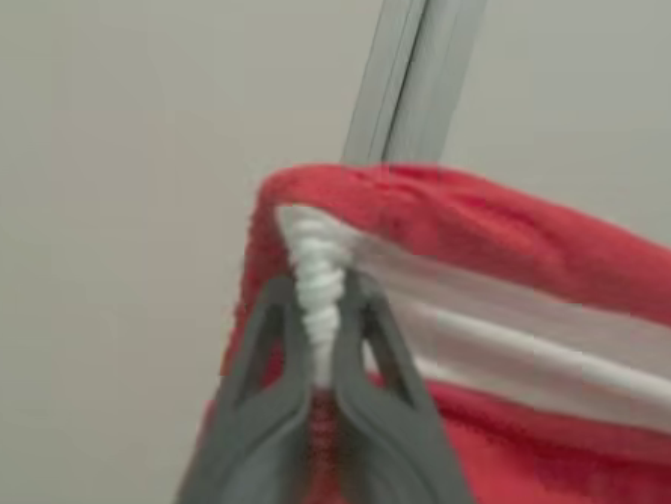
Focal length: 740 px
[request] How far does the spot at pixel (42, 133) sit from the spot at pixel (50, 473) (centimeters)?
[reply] ~19.2 cm
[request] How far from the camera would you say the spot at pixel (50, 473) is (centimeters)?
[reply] ~42.1 cm
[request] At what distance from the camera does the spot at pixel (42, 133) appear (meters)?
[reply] ~0.394 m
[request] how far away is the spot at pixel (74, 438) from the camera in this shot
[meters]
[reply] ~0.424 m
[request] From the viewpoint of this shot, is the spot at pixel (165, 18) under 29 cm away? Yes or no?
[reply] no
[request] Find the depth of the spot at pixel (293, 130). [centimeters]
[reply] ~44.4 cm
